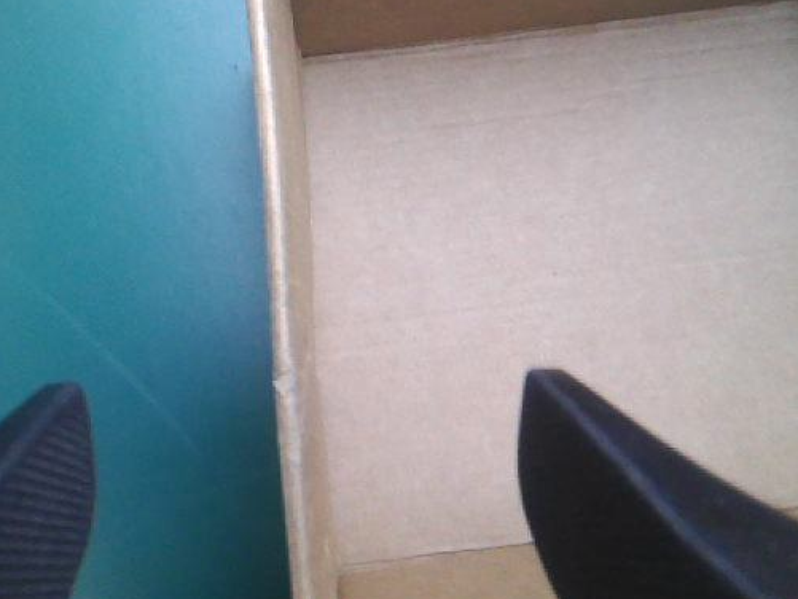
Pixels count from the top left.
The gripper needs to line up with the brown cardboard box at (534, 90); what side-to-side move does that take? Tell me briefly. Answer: My estimate is 8.3 centimetres to the right.
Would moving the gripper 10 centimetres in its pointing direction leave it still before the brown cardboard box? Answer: Yes
